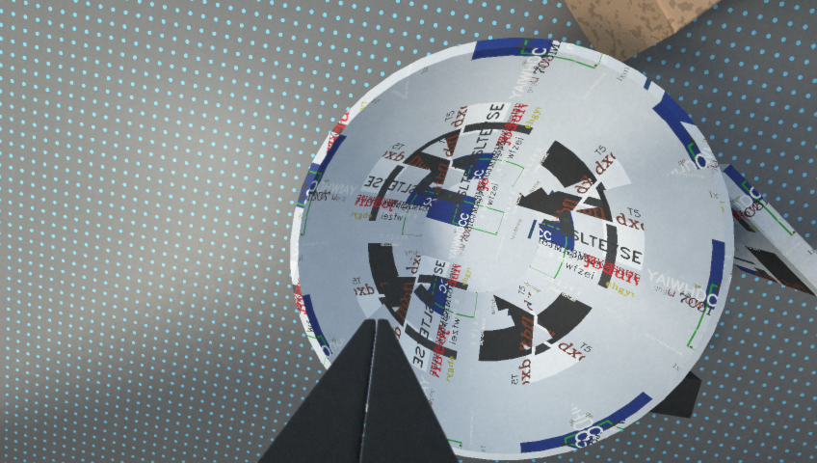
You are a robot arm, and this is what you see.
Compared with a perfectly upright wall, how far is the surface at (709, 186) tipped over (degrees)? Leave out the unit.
23
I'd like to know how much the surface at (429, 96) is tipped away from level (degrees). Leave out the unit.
60
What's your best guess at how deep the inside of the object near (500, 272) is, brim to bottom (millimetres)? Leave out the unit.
73
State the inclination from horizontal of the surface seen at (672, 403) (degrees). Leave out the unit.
0
